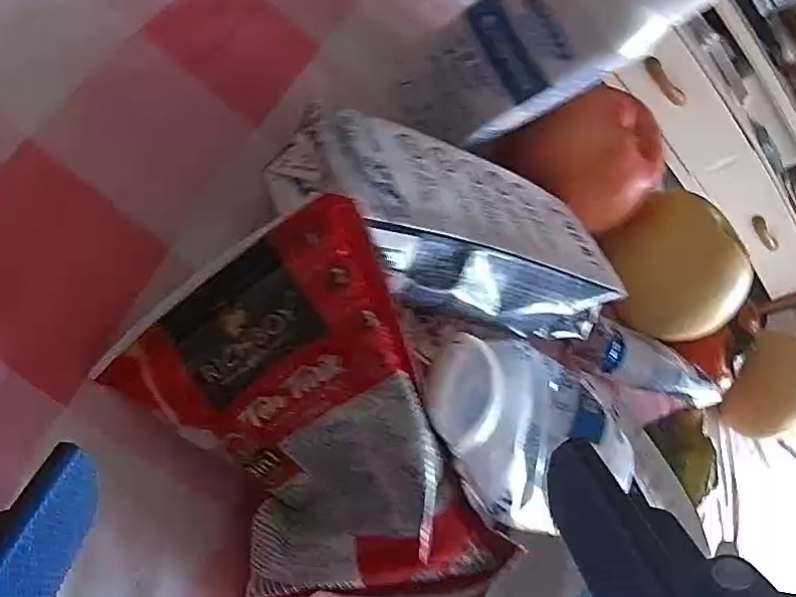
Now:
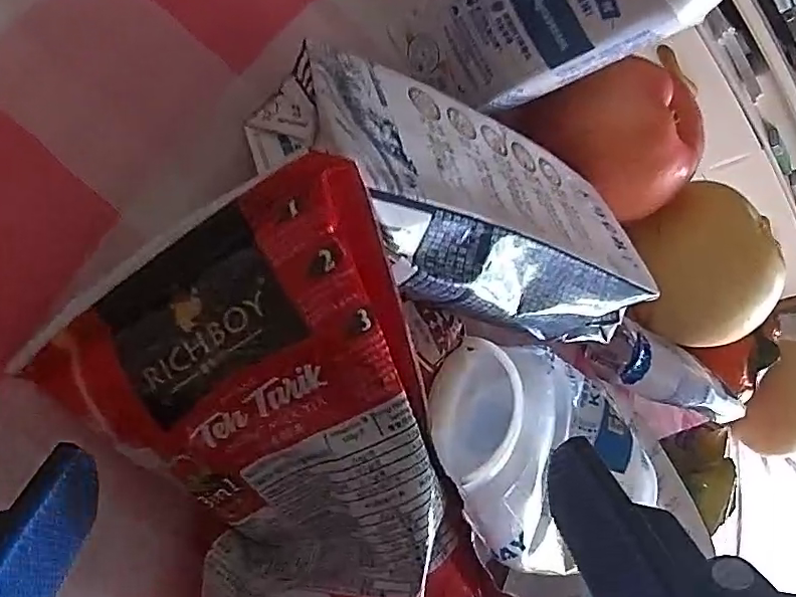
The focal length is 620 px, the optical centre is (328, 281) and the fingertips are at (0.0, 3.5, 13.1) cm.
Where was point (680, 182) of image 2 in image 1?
[643, 193]
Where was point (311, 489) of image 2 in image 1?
[336, 454]
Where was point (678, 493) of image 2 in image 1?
[661, 471]
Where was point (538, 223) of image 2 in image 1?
[510, 239]
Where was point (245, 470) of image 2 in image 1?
[283, 442]
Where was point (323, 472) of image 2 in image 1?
[345, 439]
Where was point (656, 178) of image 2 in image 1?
[621, 191]
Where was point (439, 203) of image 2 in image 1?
[424, 227]
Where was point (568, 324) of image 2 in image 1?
[543, 321]
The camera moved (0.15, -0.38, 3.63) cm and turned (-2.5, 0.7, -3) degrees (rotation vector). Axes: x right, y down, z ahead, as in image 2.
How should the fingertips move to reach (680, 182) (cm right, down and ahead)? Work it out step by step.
Same point in image 1: (643, 193)
Lens distortion: too large to triangulate
Depth by eye ≈ 21.7 cm
Right of the camera ≈ 14.1 cm
Down from the camera ≈ -4.0 cm
Offset = (right, down, depth) − fingertips = (14.1, -4.0, 21.7) − (0.0, 3.5, 13.1) = (14.1, -7.5, 8.6) cm
Between the fingers? no
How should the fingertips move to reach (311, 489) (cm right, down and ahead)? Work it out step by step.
Same point in image 1: (336, 454)
Lens distortion: small
Corrected for the turn = (336, 454) rotated by (2.5, -0.7, 3) degrees = (320, 425)
Parallax in y = 425 − 489 = -64 px
Pixels from centre = 425 − 281 = 144 px
Depth = (focal length × move down − pixels from centre × move ahead) / parallax = (620 × (-0.38) − 144 × 3.63) / (-64) = (-235.6 − 522.72) / (-64) = -758.32 / (-64) = 11.8 cm
Right of the camera ≈ -0.3 cm
Down from the camera ≈ 4.2 cm
Offset = (right, down, depth) − fingertips = (-0.3, 4.2, 11.8) − (0.0, 3.5, 13.1) = (-0.3, 0.7, -1.3) cm
Between the fingers? yes
